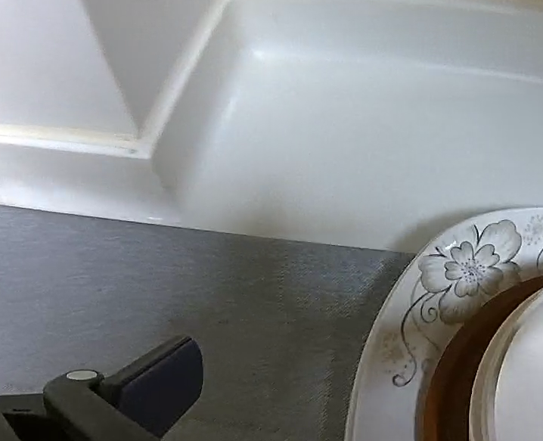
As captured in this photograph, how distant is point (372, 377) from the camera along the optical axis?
8.58 inches

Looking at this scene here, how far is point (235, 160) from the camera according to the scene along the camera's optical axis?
335 millimetres

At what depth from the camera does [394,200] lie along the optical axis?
301mm

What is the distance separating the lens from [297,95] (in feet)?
1.17

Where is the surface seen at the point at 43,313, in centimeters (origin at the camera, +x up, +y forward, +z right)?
(-4.9, 28.4, -12.5)

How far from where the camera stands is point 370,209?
30.1 cm

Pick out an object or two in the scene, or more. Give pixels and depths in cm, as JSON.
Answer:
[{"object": "grey mat", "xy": [141, 292], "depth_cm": 28.4}, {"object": "white tabletop", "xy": [405, 125], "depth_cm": 33.0}, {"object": "flowered plate", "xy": [466, 269], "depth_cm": 23.7}]

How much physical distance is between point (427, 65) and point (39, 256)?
27.0 cm

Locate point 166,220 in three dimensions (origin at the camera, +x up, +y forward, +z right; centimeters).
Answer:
(0.0, 31.2, -5.9)

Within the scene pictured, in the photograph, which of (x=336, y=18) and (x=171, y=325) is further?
(x=336, y=18)

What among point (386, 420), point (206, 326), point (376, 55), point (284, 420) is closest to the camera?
point (386, 420)

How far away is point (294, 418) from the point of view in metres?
0.24

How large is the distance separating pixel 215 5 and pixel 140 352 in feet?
0.69

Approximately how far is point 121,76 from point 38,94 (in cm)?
5.3

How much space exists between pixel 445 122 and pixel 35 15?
0.24 meters

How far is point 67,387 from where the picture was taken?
9.6 centimetres

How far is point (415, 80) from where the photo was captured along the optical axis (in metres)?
0.35

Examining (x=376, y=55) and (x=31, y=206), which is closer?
(x=31, y=206)
